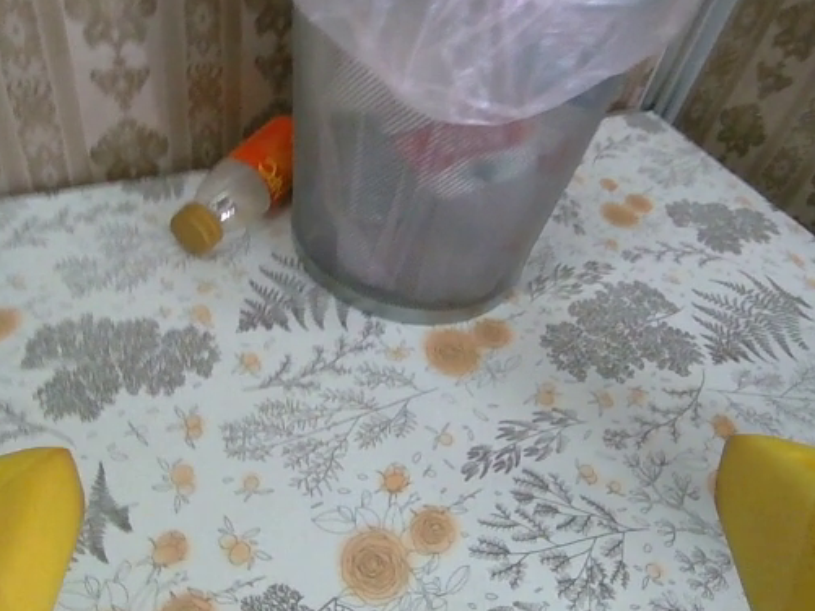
Facing the lens head-on, would the gold cap at 197,228 be off to your right or left?
(a) left
(b) right
b
Sliding the gold cap at 197,228 straight sideways out of the frame, which way is the longer trip, left or right?
(a) right
(b) left
a
